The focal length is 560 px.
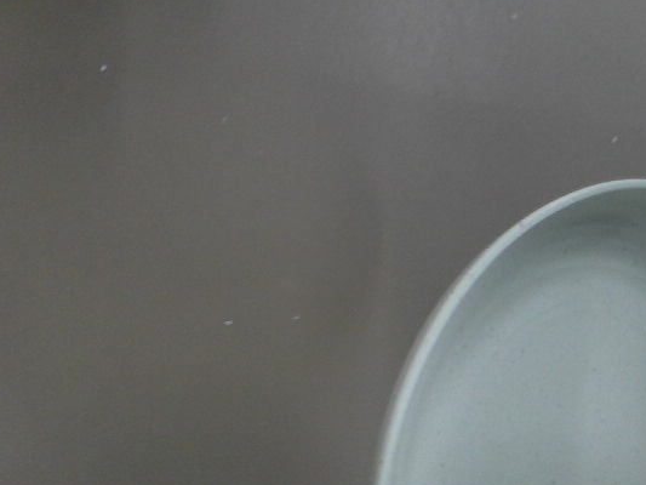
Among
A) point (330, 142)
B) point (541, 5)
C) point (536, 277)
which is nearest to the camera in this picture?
point (536, 277)

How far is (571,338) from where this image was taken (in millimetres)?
204

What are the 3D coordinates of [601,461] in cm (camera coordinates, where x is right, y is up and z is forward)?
(10.2, -8.0, 20.6)

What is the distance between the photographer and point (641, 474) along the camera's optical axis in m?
0.211

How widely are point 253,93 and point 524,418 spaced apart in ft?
0.730

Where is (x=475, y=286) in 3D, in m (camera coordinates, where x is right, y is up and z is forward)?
(0.051, -0.015, 0.188)

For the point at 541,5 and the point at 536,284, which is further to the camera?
the point at 541,5

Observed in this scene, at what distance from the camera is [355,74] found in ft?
1.164

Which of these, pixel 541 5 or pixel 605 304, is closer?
pixel 605 304

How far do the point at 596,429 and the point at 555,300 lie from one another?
51 mm

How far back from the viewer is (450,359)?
7.36 inches

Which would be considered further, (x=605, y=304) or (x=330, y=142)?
(x=330, y=142)

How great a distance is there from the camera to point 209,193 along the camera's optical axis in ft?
1.020

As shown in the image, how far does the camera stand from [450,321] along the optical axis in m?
0.187

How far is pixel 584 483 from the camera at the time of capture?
20.4 cm

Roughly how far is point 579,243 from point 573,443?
7.2cm

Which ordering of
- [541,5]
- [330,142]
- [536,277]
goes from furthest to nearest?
[541,5], [330,142], [536,277]

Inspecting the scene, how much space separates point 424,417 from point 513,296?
2.04 inches

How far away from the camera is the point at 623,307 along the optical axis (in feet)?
0.698

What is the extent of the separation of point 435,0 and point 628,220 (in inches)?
9.54

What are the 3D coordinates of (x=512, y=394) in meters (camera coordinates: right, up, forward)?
(0.065, -0.052, 0.195)

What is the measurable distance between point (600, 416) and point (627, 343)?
2.9 cm

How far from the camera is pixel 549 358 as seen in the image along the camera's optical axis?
0.200 metres
